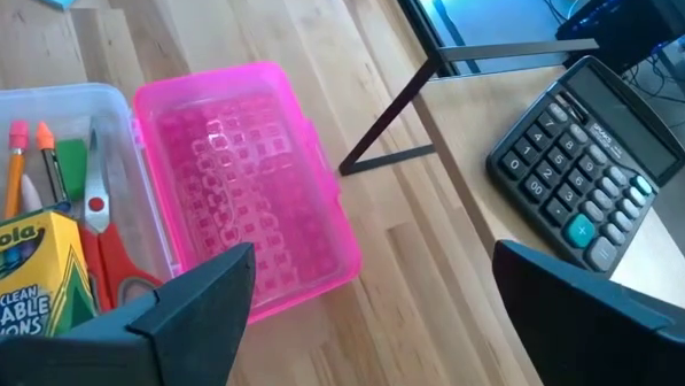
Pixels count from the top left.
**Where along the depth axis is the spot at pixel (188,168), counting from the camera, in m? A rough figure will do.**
~0.33 metres.

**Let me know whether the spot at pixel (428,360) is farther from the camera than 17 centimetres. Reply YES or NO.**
YES.

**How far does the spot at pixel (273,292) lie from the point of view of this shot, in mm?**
~317 millimetres.

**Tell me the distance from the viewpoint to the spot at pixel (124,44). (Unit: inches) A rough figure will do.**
~14 inches.

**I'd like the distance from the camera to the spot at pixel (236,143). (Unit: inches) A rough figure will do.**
~14 inches.

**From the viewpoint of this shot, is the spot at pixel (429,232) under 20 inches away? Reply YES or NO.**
YES.

